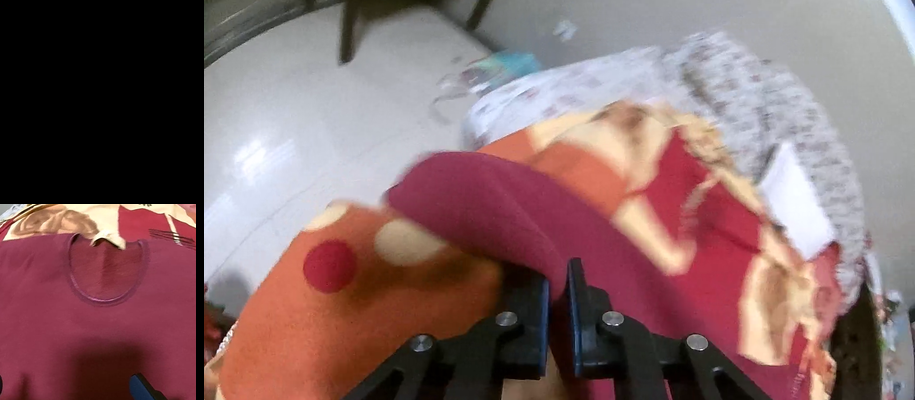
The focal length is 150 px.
In this image, the depth of the surface at (63,274) is roughly eighteen centimetres.
Between the maroon short-sleeved shirt at (63,329) and the surface at (68,284), the one that lies farther from the camera is the surface at (68,284).
From the lens, the surface at (122,394) is about eleven centimetres away.
Of the surface at (174,245) and the surface at (181,326), the one in front from the camera's view is the surface at (181,326).
The surface at (160,370) appears at a camera distance of twelve centimetres.
